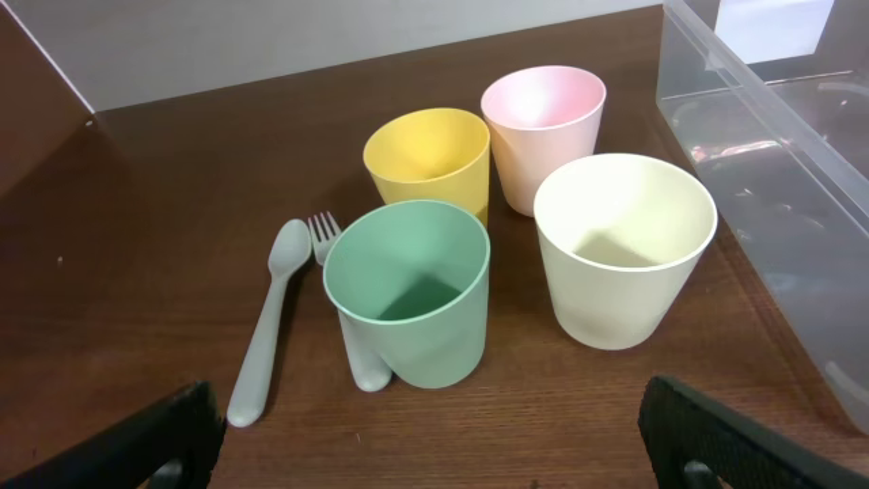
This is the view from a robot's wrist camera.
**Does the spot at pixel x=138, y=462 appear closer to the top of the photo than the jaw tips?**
no

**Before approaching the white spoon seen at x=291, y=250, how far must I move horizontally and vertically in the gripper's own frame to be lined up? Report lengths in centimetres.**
left by 10.9 cm and down by 7.7 cm

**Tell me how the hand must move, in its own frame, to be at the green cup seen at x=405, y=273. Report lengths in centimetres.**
left by 1.7 cm, down by 5.5 cm and forward by 15.2 cm

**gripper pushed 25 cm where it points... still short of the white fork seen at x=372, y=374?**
no

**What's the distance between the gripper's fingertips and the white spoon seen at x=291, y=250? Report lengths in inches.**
about 10.3 in

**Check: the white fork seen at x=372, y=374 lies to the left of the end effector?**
yes

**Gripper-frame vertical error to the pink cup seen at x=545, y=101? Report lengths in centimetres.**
up by 2.7 cm

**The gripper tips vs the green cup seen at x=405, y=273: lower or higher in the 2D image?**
lower

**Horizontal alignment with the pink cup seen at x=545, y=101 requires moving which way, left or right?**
right

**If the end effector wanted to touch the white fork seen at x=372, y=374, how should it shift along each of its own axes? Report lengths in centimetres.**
left by 3.6 cm, down by 10.5 cm and forward by 12.3 cm

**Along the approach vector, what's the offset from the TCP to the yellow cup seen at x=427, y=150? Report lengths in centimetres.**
about 22.8 cm

